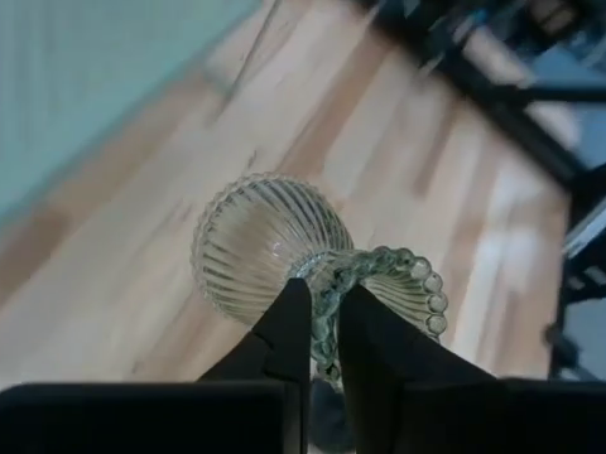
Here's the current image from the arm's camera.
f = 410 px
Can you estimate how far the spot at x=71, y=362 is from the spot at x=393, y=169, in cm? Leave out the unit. 37.7
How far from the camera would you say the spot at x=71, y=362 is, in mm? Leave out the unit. 268
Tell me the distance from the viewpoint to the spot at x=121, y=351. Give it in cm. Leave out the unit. 28.6
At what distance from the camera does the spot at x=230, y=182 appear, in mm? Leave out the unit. 381
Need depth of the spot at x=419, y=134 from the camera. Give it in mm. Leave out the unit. 532
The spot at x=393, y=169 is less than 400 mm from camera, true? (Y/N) N
